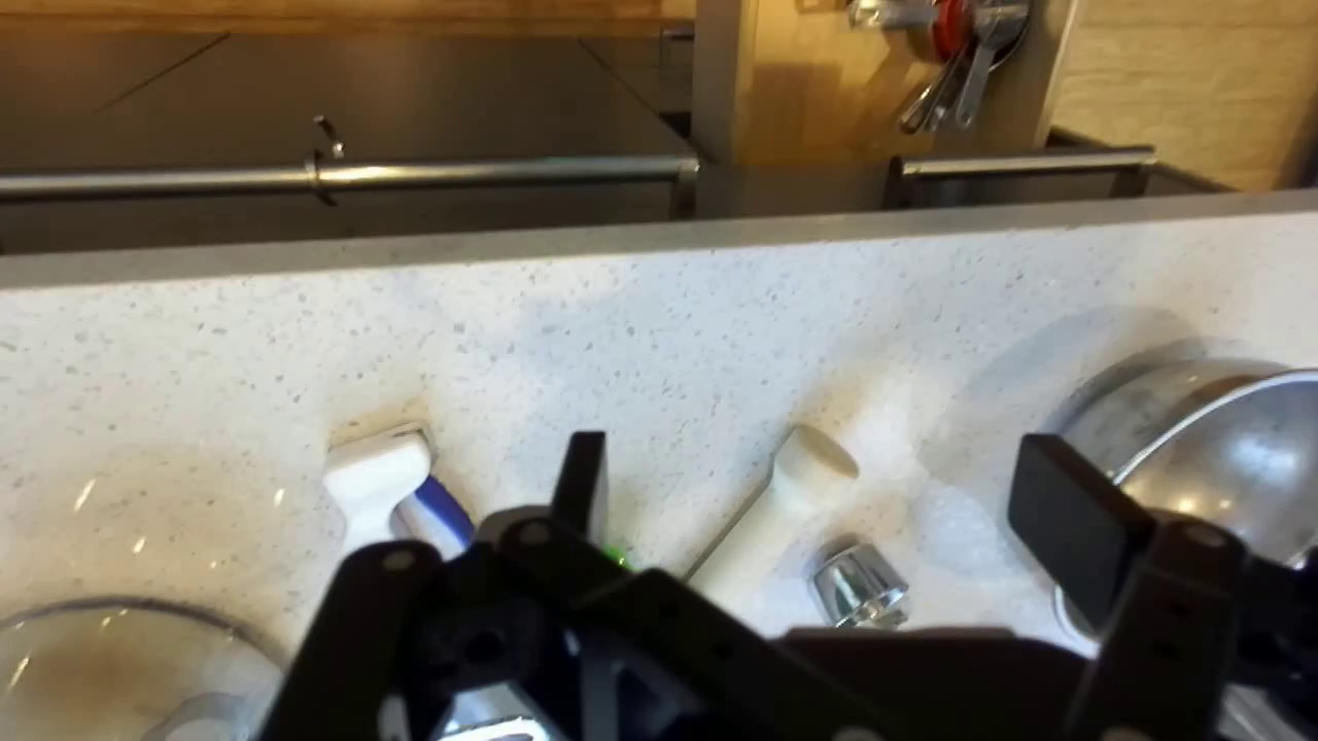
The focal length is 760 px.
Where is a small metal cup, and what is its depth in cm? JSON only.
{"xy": [860, 586], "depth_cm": 41.7}
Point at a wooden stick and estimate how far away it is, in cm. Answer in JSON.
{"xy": [767, 520], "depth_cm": 38.4}
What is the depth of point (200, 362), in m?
0.30
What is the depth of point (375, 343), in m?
0.31
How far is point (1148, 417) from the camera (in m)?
0.38
